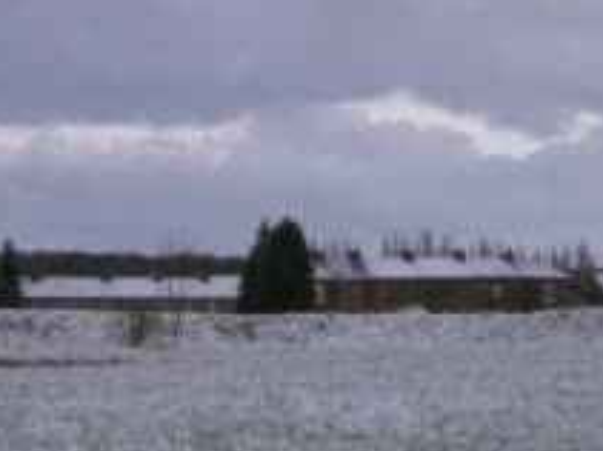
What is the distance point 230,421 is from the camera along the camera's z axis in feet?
76.8

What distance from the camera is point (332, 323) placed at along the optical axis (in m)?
64.7

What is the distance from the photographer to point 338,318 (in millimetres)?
65707

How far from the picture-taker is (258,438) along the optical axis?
21337mm

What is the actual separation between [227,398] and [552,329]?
124 feet

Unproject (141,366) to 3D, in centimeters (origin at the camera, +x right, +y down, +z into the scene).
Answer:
(-523, 467, 4151)

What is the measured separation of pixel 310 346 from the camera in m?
59.0

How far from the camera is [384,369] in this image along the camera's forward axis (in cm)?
3896

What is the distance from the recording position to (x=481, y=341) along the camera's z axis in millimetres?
61648

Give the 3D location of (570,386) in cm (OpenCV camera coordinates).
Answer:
(677, 407, 3089)

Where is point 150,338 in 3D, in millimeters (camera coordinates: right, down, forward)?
(-7192, 5420, 60275)

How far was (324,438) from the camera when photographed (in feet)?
71.1

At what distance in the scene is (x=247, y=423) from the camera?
23065 mm
